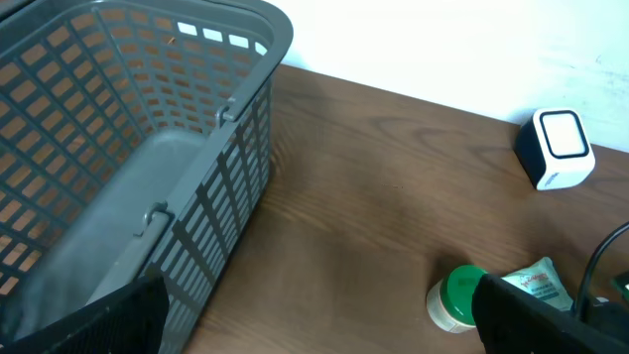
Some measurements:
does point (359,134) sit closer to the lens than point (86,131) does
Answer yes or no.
No.
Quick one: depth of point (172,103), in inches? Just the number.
19.9
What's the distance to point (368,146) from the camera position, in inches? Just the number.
23.5
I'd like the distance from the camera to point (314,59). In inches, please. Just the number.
27.0
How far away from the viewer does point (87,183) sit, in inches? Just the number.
18.1
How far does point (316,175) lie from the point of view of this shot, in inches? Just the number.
22.0
